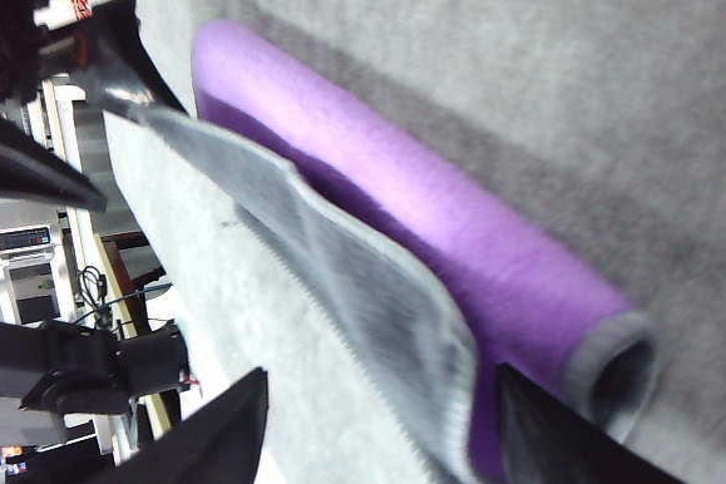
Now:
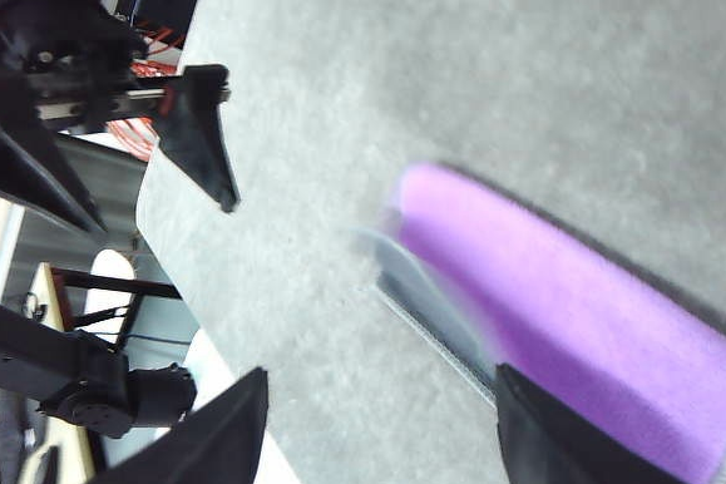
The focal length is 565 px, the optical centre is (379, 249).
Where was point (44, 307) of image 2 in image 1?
[103, 277]
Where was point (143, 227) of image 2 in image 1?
[118, 182]
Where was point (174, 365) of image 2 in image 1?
[170, 322]
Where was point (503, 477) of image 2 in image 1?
[390, 441]
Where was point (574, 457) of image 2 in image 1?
on the gripper
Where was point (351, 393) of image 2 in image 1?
[265, 343]
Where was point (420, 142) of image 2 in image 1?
[232, 5]
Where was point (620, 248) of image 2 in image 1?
[430, 94]
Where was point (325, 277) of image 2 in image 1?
[218, 211]
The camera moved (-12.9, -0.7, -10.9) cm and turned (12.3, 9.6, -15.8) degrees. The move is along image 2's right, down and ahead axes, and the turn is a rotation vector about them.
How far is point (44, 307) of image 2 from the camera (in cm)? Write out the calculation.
Same point in image 1: (103, 277)
Lens distortion: small
Corrected for the turn = (103, 277) rotated by (-12.3, -9.6, 15.8) degrees = (-47, 308)
Shift in x = -47 - 44 = -91 px
Pixels from centre = -47 - 379 = -426 px
Depth = (focal length * move right - pixels from centre * move ahead) / shift = (565 * (-12.9) - (-426) * (-10.9)) / (-91) = (-7288.5 - 4643.4) / (-91) = -11931.9 / (-91) = 131.1 cm
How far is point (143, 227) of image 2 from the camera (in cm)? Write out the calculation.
Same point in image 1: (118, 182)
Lens distortion: small
Corrected for the turn = (118, 182) rotated by (-12.3, -9.6, 15.8) degrees = (13, 214)
Shift in x = 13 - 143 = -130 px
Pixels from centre = 13 - 379 = -366 px
Depth = (focal length * move right - pixels from centre * move ahead) / shift = (565 * (-12.9) - (-366) * (-10.9)) / (-130) = (-7288.5 - 3989.4) / (-130) = -11277.9 / (-130) = 86.8 cm
